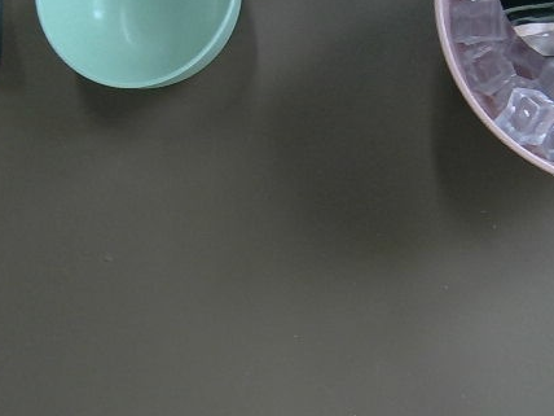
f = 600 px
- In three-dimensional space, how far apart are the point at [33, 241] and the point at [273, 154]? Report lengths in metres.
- 0.190 m
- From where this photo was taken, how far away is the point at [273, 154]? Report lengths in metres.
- 0.406 m
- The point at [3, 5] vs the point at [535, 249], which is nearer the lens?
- The point at [535, 249]
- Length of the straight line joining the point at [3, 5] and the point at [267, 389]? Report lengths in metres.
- 0.342 m
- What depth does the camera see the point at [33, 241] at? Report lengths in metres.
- 0.449 m
